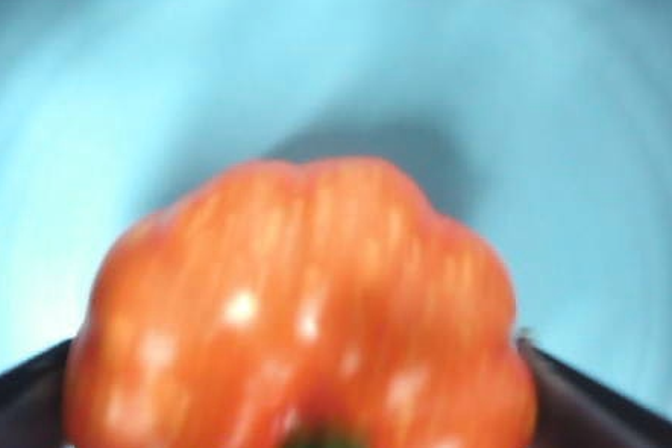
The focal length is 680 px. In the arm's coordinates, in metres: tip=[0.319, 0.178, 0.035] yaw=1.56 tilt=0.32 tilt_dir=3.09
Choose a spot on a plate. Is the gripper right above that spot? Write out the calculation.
Plate: pixel (492, 28)
Where the gripper would land: (296, 356)
Gap right in the picture ≈ 0.042 m
Gap up in the picture ≈ 0.067 m
Picture right, in the arm's axes = (cos(yaw), sin(yaw)) = (cos(1.56), sin(1.56)) = (0.011, 1.000)
Picture up, in the arm's axes = (-sin(yaw), cos(yaw)) = (-1.000, 0.011)
Move = gap right × picture right + gap up × picture up = 0.042 × (0.011, 1.000) + 0.067 × (-1.000, 0.011) = (-0.067, 0.043) m
New position = tip + move = (0.319, 0.178) + (-0.067, 0.043) = (0.252, 0.221) m
Distance to move = √((-0.067)² + 0.043²) = 0.080 m
Lined up (within 0.02 m)? 0.080 ≥ 0.02, so no
